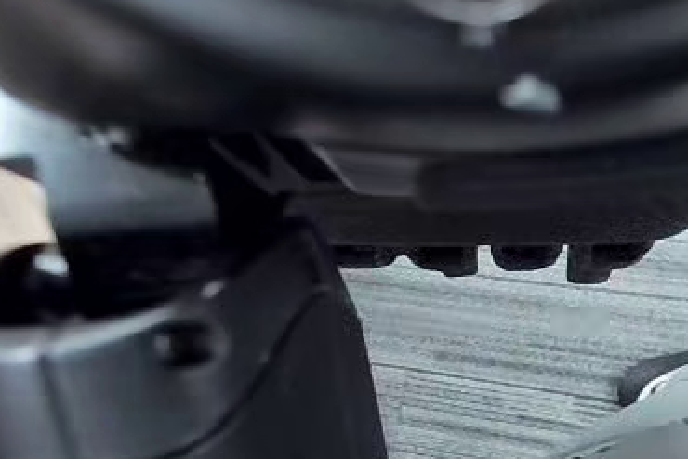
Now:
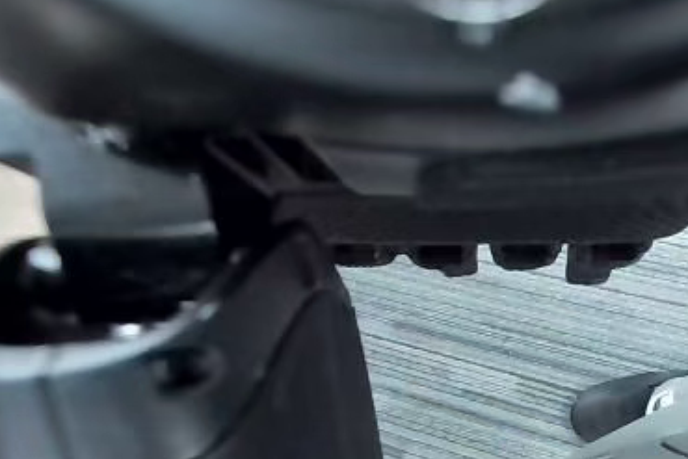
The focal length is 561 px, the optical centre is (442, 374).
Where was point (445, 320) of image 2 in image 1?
[488, 346]
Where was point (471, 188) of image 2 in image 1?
on the gripper
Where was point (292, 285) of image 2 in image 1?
on the gripper
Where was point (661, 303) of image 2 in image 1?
out of view
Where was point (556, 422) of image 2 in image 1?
hidden
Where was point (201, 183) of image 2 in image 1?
on the gripper
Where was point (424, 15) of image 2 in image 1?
moved
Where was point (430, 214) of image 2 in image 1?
on the gripper
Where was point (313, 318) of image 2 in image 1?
on the gripper
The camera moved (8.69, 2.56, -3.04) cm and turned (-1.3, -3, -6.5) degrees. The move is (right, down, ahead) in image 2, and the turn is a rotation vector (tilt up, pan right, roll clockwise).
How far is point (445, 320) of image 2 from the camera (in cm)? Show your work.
Match in image 1: (488, 346)
Lens distortion: small
Corrected for the turn = (488, 346) rotated by (1.3, 3, 6.5) degrees = (521, 340)
Parallax in x = 521 - 445 = 76 px
Pixels from centre = 521 - 442 = 79 px
Depth = (focal length · move right - pixels from centre · move ahead) / parallax = (561 · 8.69 - 79 · (-3.04)) / 76 = (4875.09 - (-240.16)) / 76 = 5115.25 / 76 = 67.3 cm
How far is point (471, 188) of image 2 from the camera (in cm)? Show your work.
Match in image 1: it moves with the camera, so can't triangulate
Estimated depth ≈ 5.6 cm
